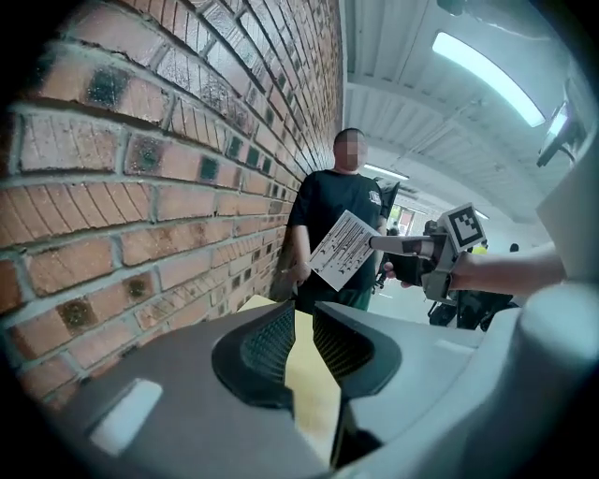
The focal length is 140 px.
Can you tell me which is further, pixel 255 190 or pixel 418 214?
pixel 418 214

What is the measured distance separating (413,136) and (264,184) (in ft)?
9.961

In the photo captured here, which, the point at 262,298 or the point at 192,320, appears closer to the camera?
the point at 192,320

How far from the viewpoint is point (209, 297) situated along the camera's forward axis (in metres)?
0.295

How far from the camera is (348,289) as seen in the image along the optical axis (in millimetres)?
697

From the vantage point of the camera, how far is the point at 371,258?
0.707 m

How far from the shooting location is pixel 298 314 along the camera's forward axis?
1.705ft

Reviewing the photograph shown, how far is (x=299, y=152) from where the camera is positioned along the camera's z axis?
59.2cm

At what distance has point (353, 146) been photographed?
2.305 ft

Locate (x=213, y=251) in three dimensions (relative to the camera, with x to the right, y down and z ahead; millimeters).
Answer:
(-193, 37, 282)

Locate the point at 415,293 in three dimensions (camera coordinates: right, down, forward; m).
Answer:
(2.418, 1.257, 2.418)

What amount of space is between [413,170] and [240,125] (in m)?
4.180

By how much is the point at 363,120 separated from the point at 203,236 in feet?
9.854

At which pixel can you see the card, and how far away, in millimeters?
[343,248], 267 millimeters

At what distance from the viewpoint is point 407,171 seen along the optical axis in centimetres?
304.5

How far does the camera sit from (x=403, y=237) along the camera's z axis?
201 mm

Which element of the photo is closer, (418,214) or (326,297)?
(326,297)

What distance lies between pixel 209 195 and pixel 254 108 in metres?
0.217
